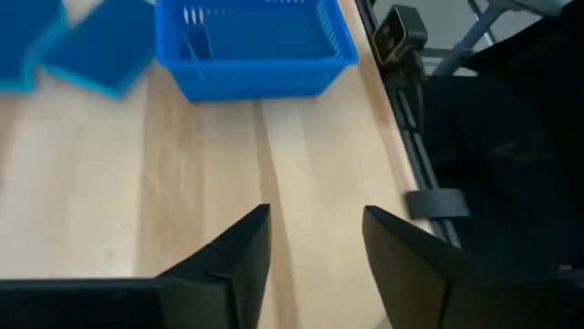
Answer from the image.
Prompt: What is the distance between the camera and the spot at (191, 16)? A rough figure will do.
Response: 11 inches

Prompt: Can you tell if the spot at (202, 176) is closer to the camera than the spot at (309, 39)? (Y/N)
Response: Y

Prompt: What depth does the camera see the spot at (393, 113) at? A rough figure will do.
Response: 12 inches

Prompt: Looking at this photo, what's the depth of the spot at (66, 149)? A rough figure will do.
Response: 9 inches

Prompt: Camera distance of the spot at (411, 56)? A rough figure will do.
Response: 11 inches

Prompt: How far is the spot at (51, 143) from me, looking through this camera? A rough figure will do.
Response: 9 inches

